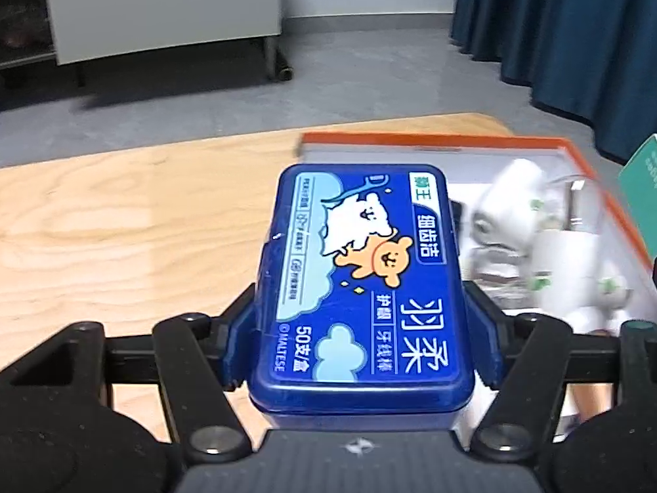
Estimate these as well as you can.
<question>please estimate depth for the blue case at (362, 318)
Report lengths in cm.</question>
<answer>12.1 cm.</answer>
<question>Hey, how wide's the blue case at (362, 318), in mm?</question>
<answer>55 mm.</answer>
